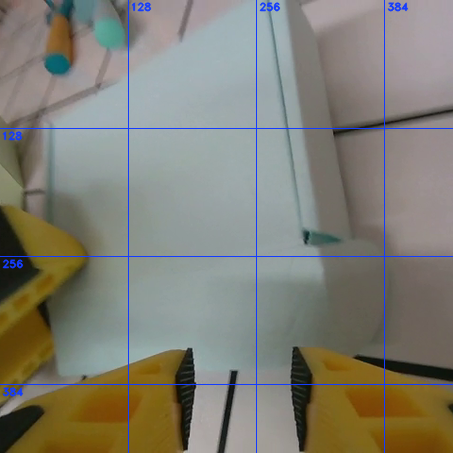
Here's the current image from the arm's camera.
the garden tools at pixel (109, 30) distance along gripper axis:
28 cm.
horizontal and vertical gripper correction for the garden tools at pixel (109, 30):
Left: 11 cm, up: 8 cm.
